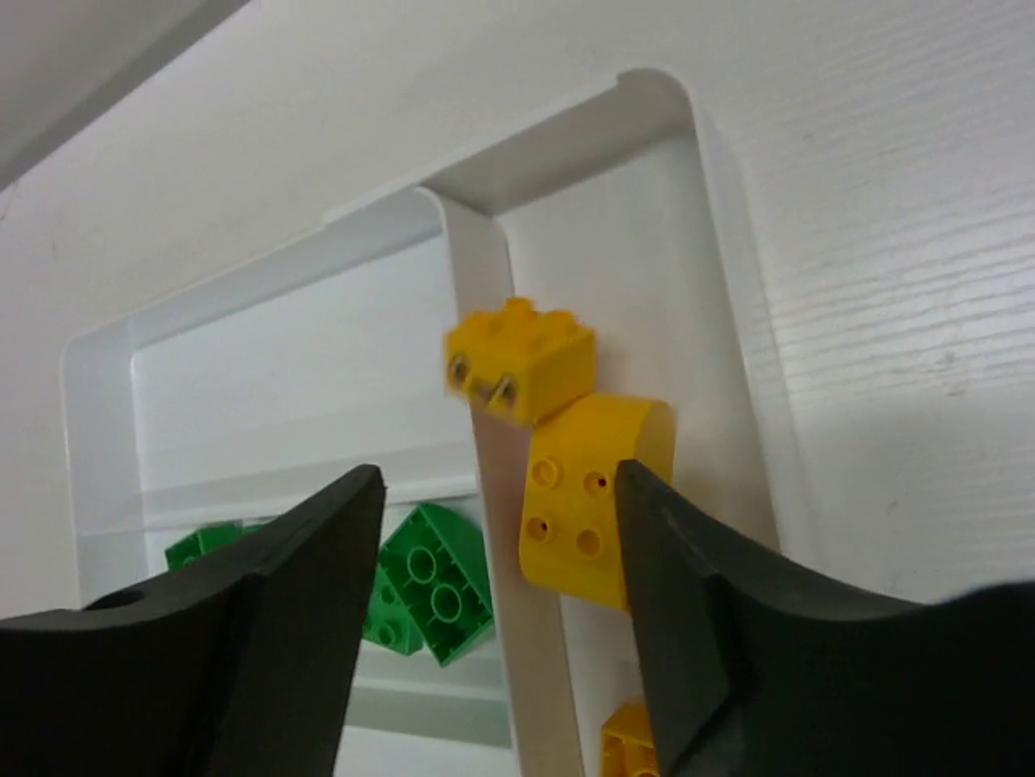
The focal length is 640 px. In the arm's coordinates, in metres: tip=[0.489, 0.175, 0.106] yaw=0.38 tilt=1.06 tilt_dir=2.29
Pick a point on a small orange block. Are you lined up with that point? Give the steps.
Small orange block: pixel (623, 753)
Where the gripper would land if lowered vertically: (566, 471)
Error right in the picture: about 0.004 m
Error up in the picture: about -0.084 m
Picture right, in the arm's axes = (cos(yaw), sin(yaw)) = (cos(0.38), sin(0.38)) = (0.929, 0.371)
Picture up, in the arm's axes = (-sin(yaw), cos(yaw)) = (-0.371, 0.929)
Move = error right * picture right + error up * picture up = 0.004 * (0.929, 0.371) + (-0.084) * (-0.371, 0.929) = (0.035, -0.077) m
Target = tip + move = (0.489, 0.175) + (0.035, -0.077) = (0.524, 0.098) m
Length of the move = sqrt(0.035^2 + (-0.077)^2) = 0.085 m
Lined up (within 0.02 m)? 0.085 >= 0.02, so no
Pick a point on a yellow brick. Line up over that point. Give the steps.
Yellow brick: pixel (570, 526)
Where the gripper would land if lowered vertically: (566, 471)
Error right in the picture: about -0.001 m
Error up in the picture: about -0.016 m
Picture right, in the arm's axes = (cos(yaw), sin(yaw)) = (cos(0.38), sin(0.38)) = (0.929, 0.371)
Picture up, in the arm's axes = (-sin(yaw), cos(yaw)) = (-0.371, 0.929)
Move = error right * picture right + error up * picture up = -0.001 * (0.929, 0.371) + (-0.016) * (-0.371, 0.929) = (0.005, -0.015) m
Target = tip + move = (0.489, 0.175) + (0.005, -0.015) = (0.494, 0.160) m
Length of the move = sqrt(0.005^2 + (-0.015)^2) = 0.016 m
Lined up already (within 0.02 m)? 0.016 < 0.02, so yes
